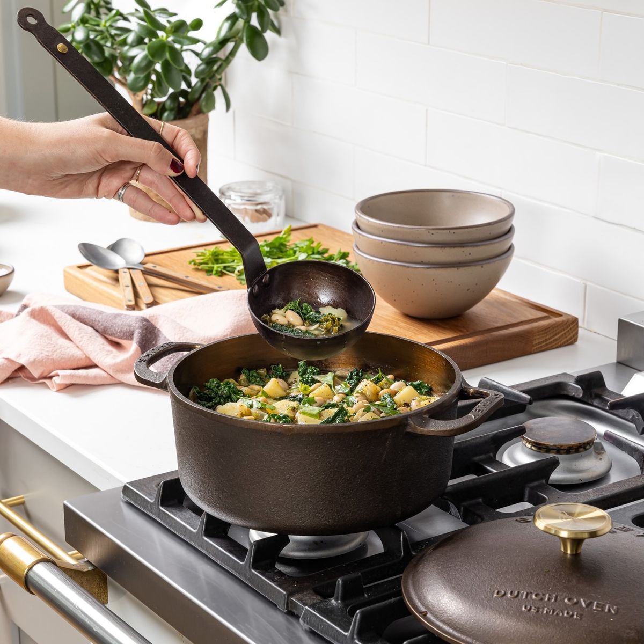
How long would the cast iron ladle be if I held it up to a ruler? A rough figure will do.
About 0.4m.
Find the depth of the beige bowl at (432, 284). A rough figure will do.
About 1.6m.
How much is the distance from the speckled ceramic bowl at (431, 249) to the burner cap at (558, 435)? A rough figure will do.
About 0.3m.
